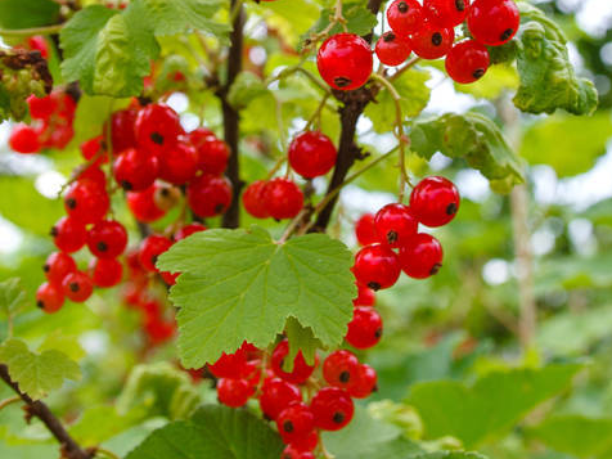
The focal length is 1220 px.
[request] the depth at the red currant cluster located at 148,201?
[reply] 0.278 m
